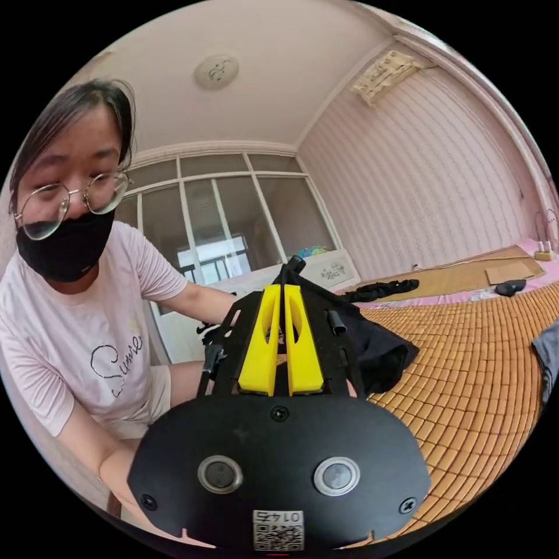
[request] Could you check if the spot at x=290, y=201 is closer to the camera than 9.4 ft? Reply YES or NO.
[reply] YES
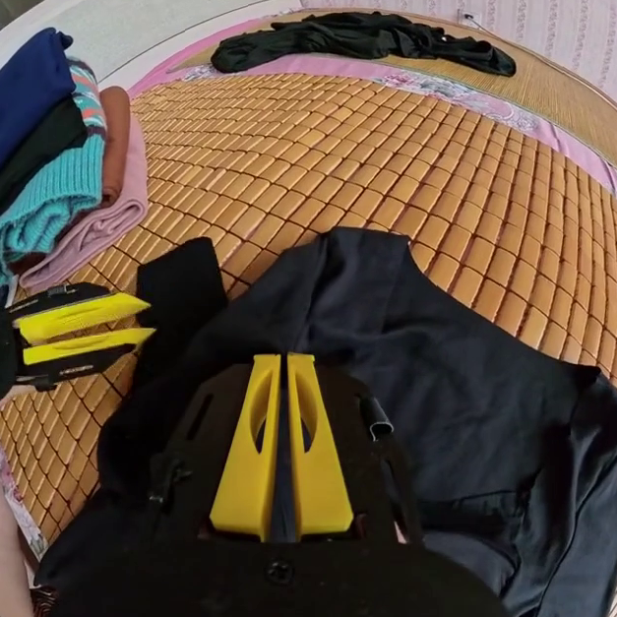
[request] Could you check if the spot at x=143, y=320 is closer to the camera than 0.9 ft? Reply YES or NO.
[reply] YES
